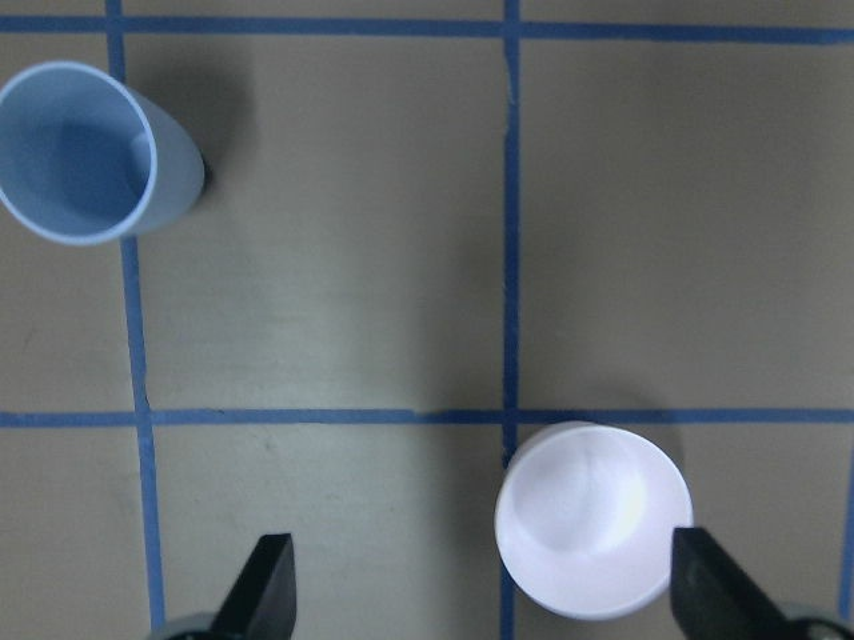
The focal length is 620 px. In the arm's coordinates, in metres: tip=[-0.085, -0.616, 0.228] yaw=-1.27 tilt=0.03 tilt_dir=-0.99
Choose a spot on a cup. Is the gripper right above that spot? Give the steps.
Cup: pixel (99, 167)
Spot straight below the gripper: (442, 371)
Gap right in the picture ≈ -0.199 m
Gap up in the picture ≈ 0.132 m
Picture right, in the arm's axes = (cos(yaw), sin(yaw)) = (cos(-1.27), sin(-1.27)) = (0.296, -0.955)
Picture up, in the arm's axes = (-sin(yaw), cos(yaw)) = (0.955, 0.296)
Move = gap right · picture right + gap up · picture up = -0.199 · (0.296, -0.955) + 0.132 · (0.955, 0.296) = (0.067, 0.229) m
New position = tip + move = (-0.085, -0.616) + (0.067, 0.229) = (-0.018, -0.387) m
Length of the move = √(0.067² + 0.229²) = 0.239 m
Lined up (within 0.02 m)? 0.239 ≥ 0.02, so no
